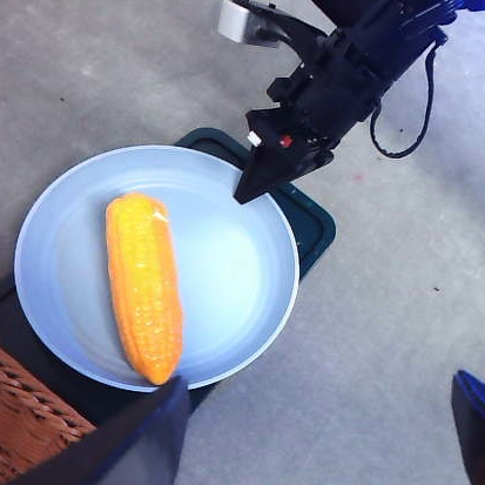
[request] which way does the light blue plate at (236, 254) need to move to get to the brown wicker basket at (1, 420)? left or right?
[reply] left
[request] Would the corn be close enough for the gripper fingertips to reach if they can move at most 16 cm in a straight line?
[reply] no
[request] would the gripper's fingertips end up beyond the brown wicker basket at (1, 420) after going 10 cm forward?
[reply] no
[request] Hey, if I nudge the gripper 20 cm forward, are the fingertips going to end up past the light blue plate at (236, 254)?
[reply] no
